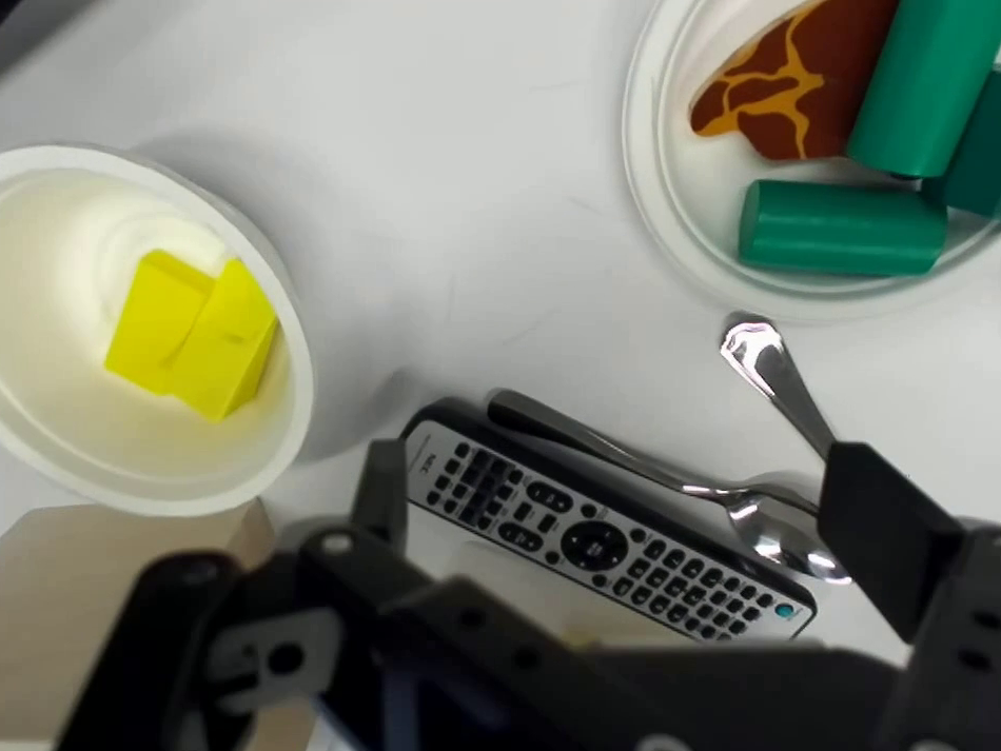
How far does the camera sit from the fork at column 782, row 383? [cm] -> 31
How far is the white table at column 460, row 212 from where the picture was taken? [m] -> 0.30
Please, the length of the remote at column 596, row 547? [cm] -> 20
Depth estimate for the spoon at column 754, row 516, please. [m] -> 0.34
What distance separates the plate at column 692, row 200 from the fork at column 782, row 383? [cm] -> 9
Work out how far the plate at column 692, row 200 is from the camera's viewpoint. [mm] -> 277
